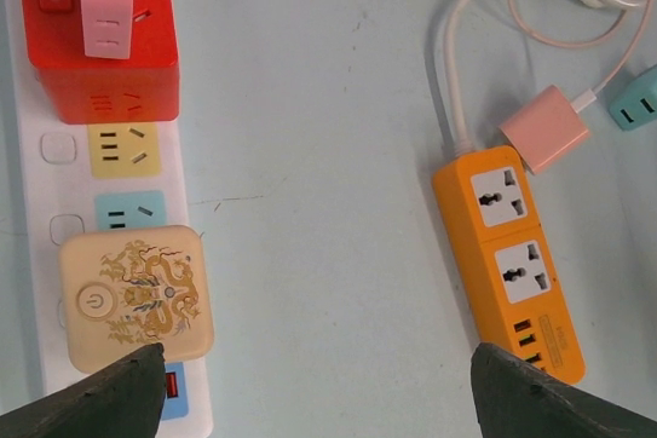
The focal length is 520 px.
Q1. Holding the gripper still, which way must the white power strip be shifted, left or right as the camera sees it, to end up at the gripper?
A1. right

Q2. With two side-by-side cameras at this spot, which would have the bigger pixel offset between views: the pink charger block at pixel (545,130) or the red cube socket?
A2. the red cube socket

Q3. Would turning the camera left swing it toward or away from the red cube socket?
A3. toward

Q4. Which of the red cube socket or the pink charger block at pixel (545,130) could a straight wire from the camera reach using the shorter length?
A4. the red cube socket

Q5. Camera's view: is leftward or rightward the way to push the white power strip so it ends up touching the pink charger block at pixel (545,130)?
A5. rightward

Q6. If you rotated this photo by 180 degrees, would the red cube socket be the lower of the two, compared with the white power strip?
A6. yes

